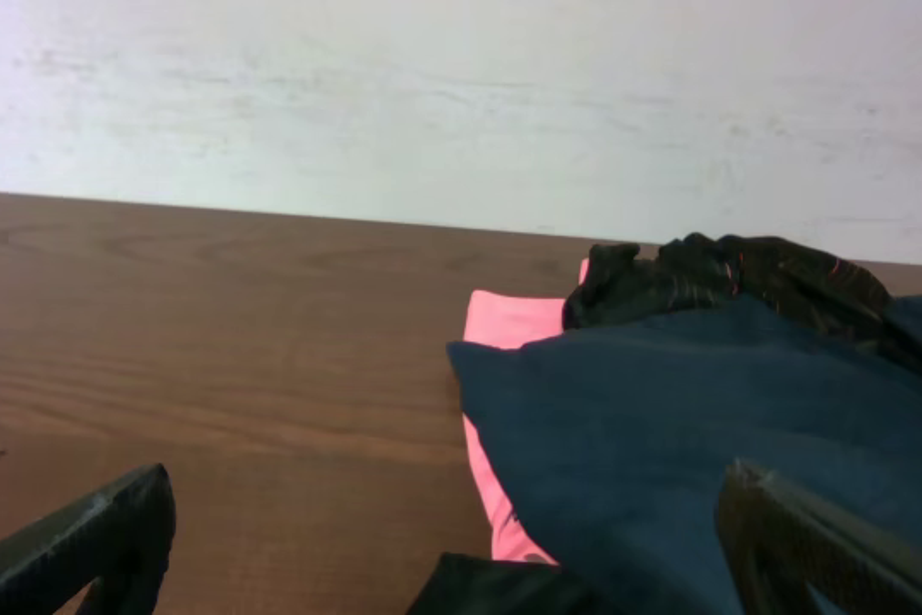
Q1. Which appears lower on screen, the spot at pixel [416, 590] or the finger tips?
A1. the spot at pixel [416, 590]

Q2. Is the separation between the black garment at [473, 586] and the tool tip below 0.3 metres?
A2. yep

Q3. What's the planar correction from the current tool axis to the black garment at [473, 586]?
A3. right 0.014 metres, down 0.148 metres

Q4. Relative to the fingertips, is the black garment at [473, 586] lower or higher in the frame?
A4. lower

